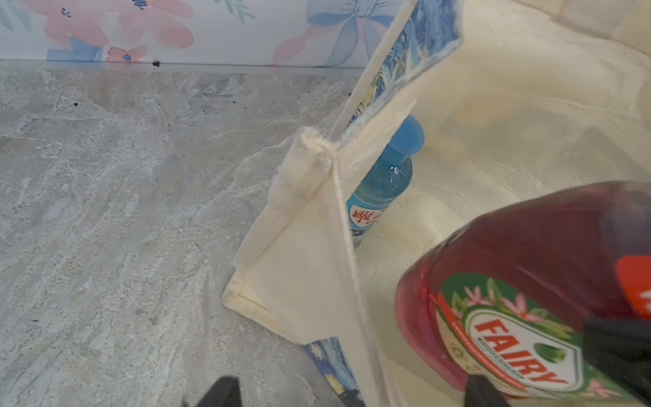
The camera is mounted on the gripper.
Operator: From where the camera stands, is the spot at pixel (x=372, y=369) or the spot at pixel (x=158, y=237) closer?
Robot: the spot at pixel (x=372, y=369)
Operator: What is the depth value of the spot at pixel (x=17, y=383)?
Robot: 301mm
Operator: How far off is the spot at pixel (x=98, y=313) from whoever took this picture?
Robot: 327mm
Operator: Please determine how far apart the spot at pixel (x=74, y=290) and the spot at pixel (x=311, y=395) are.
Robot: 204mm
Operator: How far away from the viewer does the spot at pixel (x=311, y=395) sit?
Robot: 337mm
Operator: Depth estimate for the spot at pixel (x=93, y=274), please.
Robot: 337mm
Operator: How far does the camera sit from the spot at pixel (x=74, y=290)?
Robot: 330mm
